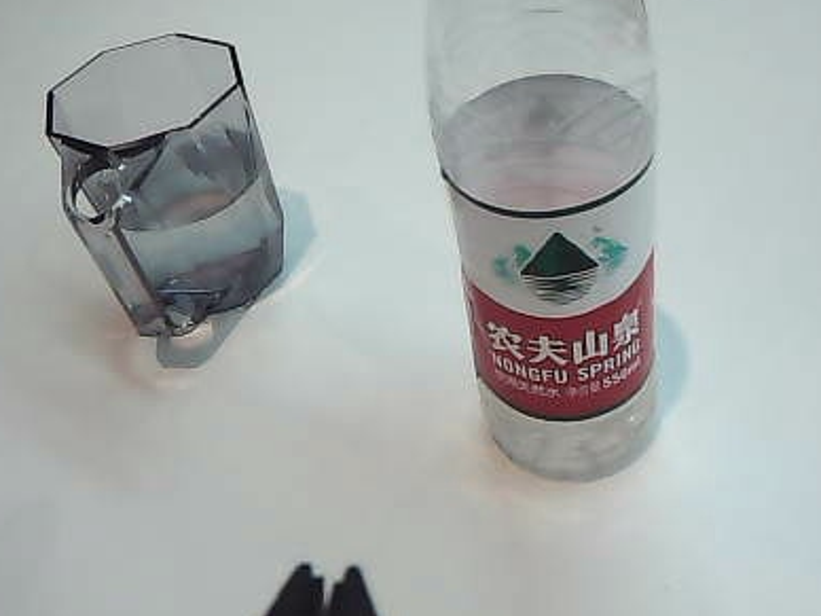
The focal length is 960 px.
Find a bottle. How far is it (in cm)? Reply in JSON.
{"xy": [549, 153], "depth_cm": 24.0}
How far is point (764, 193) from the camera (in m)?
0.44
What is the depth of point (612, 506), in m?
0.33
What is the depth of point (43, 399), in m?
0.41
